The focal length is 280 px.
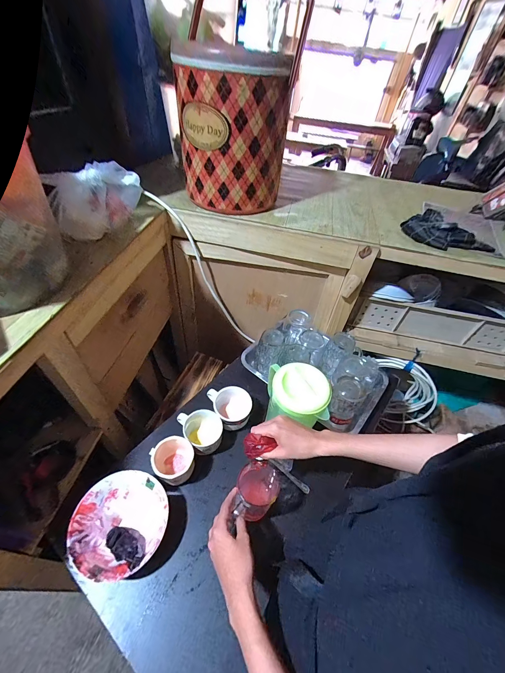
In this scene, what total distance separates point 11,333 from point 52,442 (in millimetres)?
328

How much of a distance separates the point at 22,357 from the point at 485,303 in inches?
51.08

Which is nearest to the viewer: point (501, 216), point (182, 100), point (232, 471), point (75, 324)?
point (75, 324)

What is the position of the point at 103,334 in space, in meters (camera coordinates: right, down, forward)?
(-0.346, -0.004, 0.639)

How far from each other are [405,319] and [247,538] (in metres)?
0.843

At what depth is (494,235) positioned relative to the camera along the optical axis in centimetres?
97.2

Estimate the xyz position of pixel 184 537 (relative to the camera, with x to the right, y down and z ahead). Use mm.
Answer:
(-123, 365, 501)

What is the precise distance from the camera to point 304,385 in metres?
0.507

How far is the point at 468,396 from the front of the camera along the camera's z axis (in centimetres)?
143.5

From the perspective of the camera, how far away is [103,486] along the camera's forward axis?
0.509 m

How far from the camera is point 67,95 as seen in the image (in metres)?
0.557

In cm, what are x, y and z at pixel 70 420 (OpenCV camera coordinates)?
(-45.2, 21.0, 68.7)

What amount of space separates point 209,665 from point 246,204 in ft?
3.023

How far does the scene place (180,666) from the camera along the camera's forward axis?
0.404 meters

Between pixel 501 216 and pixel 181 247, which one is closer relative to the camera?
pixel 181 247

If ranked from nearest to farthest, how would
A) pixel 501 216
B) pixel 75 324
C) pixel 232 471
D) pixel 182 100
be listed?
pixel 75 324
pixel 232 471
pixel 182 100
pixel 501 216

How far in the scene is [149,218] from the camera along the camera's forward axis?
2.364ft

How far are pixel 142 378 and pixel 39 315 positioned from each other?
0.475 metres

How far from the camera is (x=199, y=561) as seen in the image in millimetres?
484

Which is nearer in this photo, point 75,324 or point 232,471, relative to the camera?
point 75,324

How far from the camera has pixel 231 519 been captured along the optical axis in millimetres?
454

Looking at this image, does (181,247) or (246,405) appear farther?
(181,247)

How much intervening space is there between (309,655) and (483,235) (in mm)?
1238
